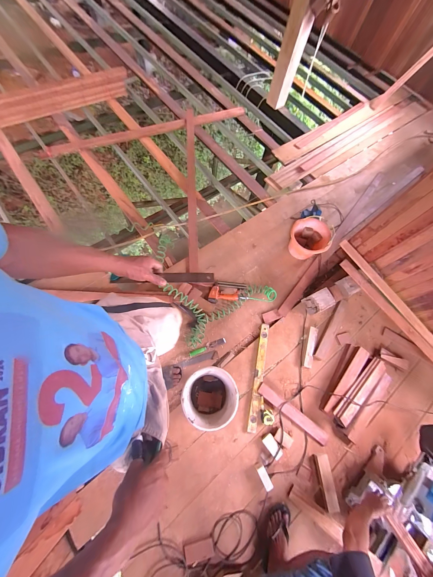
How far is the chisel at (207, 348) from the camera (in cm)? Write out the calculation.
Opposite edges: (189, 355), (225, 339)
Actual size ≈ 25.5 cm
Size in the image = √((225 − 189)² + (355 − 339)²) = 39 px
Focal length ≈ 220 px
Distance = focal length × actual size / size in the image = 220 × 25.5 / 39 = 143.8 cm
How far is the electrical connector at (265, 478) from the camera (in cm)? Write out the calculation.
Opposite edges: (259, 467), (270, 491)
Actual size ≈ 13.7 cm
Size in the image = √((270 − 259)² + (491 − 467)²) = 26 px
Distance = focal length × actual size / size in the image = 220 × 13.7 / 26 = 115.9 cm
